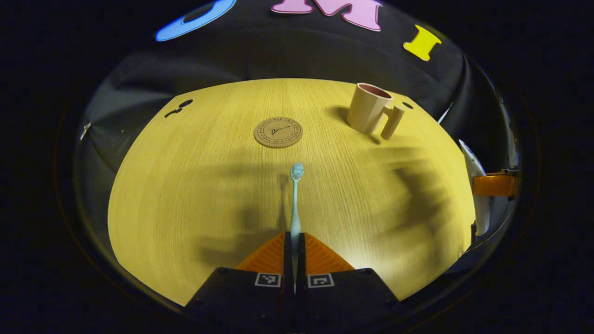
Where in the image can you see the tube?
[482, 213]

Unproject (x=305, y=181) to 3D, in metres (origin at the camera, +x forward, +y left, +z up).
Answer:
(0.204, -0.013, -0.015)

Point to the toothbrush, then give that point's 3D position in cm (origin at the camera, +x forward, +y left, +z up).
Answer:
(294, 194), at (16.2, 0.1, -2.9)

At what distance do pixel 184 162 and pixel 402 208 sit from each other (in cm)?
37.0

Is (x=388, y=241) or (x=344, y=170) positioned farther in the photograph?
(x=344, y=170)

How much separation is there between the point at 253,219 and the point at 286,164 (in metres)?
0.101

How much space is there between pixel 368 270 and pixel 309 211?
0.390ft

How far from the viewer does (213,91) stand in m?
0.372

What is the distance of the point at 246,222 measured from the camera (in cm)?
16.4

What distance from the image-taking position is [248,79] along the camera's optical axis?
41.7cm

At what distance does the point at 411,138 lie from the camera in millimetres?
283

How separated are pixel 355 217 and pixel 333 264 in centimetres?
10.6

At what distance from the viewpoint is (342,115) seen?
0.310 metres

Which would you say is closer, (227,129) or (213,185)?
(213,185)

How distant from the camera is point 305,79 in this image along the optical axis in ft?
1.448

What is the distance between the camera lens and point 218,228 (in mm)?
154

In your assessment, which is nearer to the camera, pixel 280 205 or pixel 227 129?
pixel 280 205

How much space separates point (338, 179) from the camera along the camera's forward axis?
0.208 meters

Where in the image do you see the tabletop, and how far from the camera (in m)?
(185,185), 0.183 m

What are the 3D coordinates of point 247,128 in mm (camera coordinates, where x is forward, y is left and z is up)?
(262, 92, 92)
